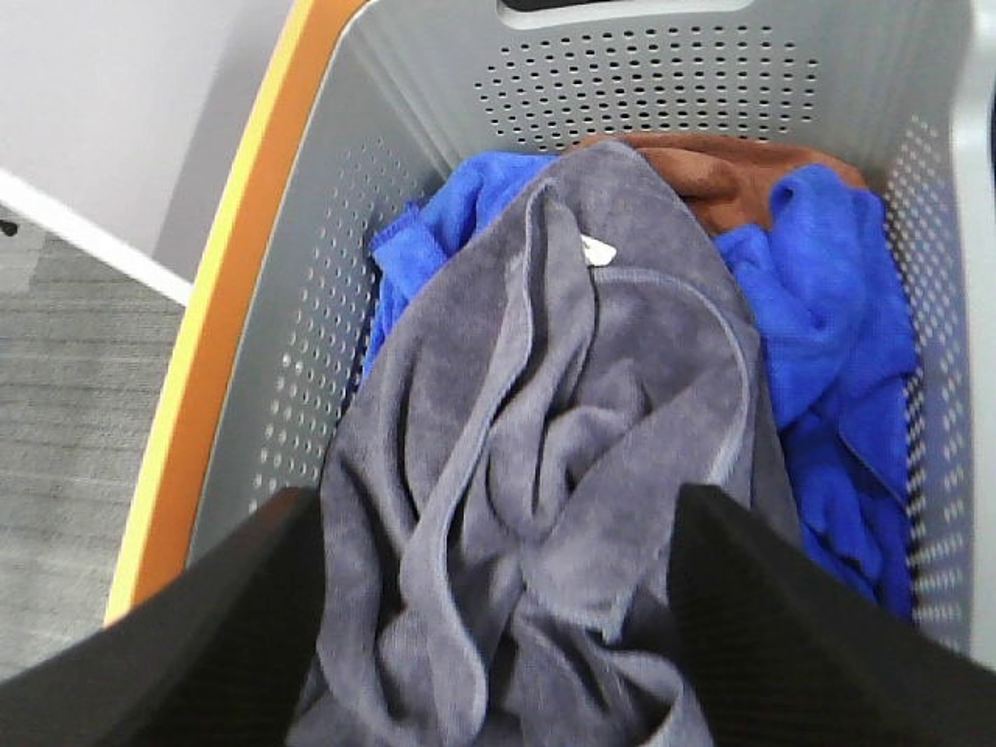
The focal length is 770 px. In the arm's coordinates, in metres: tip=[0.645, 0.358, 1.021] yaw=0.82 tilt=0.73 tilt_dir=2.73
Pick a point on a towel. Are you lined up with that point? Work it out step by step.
Towel: pixel (623, 343)
Spot straight below the gripper: (621, 570)
Offset right in the image ≈ 0.003 m
Offset up in the image ≈ 0.090 m
Image right, in the arm's axes = (cos(yaw), sin(yaw)) = (cos(0.82), sin(0.82)) = (0.682, 0.731)
Image up, in the arm's axes = (-sin(yaw), cos(yaw)) = (-0.731, 0.682)
Move = offset right × image right + offset up × image up = 0.003 × (0.682, 0.731) + 0.090 × (-0.731, 0.682) = (-0.064, 0.064) m
Goal = tip + move = (0.645, 0.358) + (-0.064, 0.064) = (0.581, 0.422) m
Length of the move = √((-0.064)² + 0.064²) = 0.091 m
Lined up (within 0.02 m)? 0.091 ≥ 0.02, so no
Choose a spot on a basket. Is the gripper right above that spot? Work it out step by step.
Basket: pixel (654, 78)
Spot straight below the gripper: (621, 570)
Offset right in the image ≈ 0.022 m
Offset up in the image ≈ 0.236 m
Image right, in the arm's axes = (cos(yaw), sin(yaw)) = (cos(0.82), sin(0.82)) = (0.682, 0.731)
Image up, in the arm's axes = (-sin(yaw), cos(yaw)) = (-0.731, 0.682)
Move = offset right × image right + offset up × image up = 0.022 × (0.682, 0.731) + 0.236 × (-0.731, 0.682) = (-0.158, 0.177) m
Goal = tip + move = (0.645, 0.358) + (-0.158, 0.177) = (0.487, 0.535) m
Length of the move = √((-0.158)² + 0.177²) = 0.237 m
Lined up (within 0.02 m)? 0.237 ≥ 0.02, so no
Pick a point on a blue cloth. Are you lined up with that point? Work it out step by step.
Blue cloth: pixel (841, 312)
Spot straight below the gripper: (621, 570)
Offset right in the image ≈ 0.091 m
Offset up in the image ≈ 0.102 m
Image right, in the arm's axes = (cos(yaw), sin(yaw)) = (cos(0.82), sin(0.82)) = (0.682, 0.731)
Image up, in the arm's axes = (-sin(yaw), cos(yaw)) = (-0.731, 0.682)
Move = offset right × image right + offset up × image up = 0.091 × (0.682, 0.731) + 0.102 × (-0.731, 0.682) = (-0.012, 0.136) m
Goal = tip + move = (0.645, 0.358) + (-0.012, 0.136) = (0.633, 0.494) m
Length of the move = √((-0.012)² + 0.136²) = 0.137 m
Lined up (within 0.02 m)? 0.137 ≥ 0.02, so no
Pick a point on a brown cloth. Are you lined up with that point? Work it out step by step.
Brown cloth: pixel (732, 164)
Spot straight below the gripper: (621, 570)
Offset right in the image ≈ 0.057 m
Offset up in the image ≈ 0.205 m
Image right, in the arm's axes = (cos(yaw), sin(yaw)) = (cos(0.82), sin(0.82)) = (0.682, 0.731)
Image up, in the arm's axes = (-sin(yaw), cos(yaw)) = (-0.731, 0.682)
Move = offset right × image right + offset up × image up = 0.057 × (0.682, 0.731) + 0.205 × (-0.731, 0.682) = (-0.111, 0.181) m
Goal = tip + move = (0.645, 0.358) + (-0.111, 0.181) = (0.534, 0.539) m
Length of the move = √((-0.111)² + 0.181²) = 0.212 m
Lined up (within 0.02 m)? 0.212 ≥ 0.02, so no
